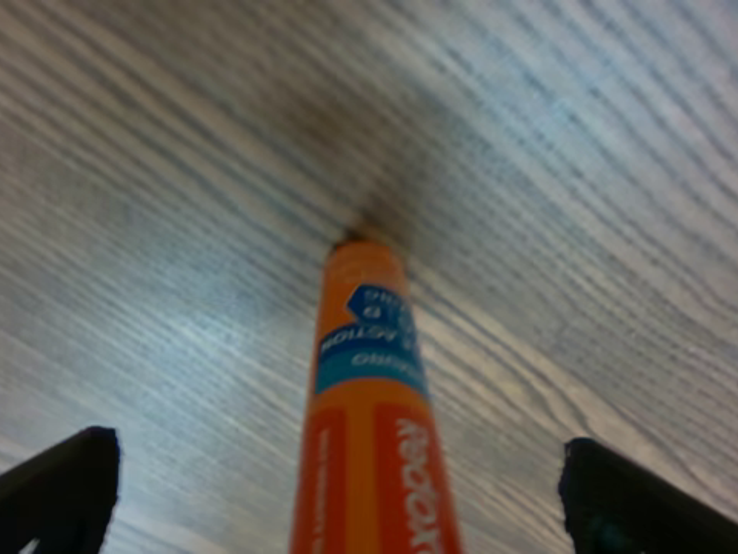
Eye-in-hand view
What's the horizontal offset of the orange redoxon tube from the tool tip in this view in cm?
0.6 cm right
